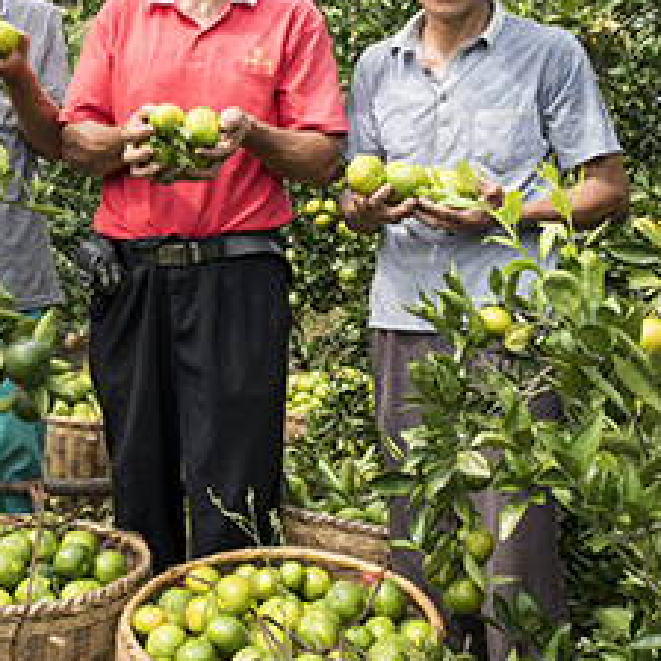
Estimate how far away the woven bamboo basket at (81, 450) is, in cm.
417.2
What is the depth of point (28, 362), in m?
1.367
